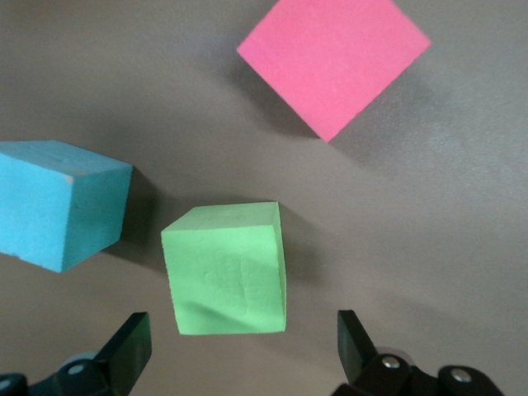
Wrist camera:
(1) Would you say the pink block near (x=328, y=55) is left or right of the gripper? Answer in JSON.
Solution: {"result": "right"}
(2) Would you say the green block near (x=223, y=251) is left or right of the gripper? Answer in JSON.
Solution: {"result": "left"}
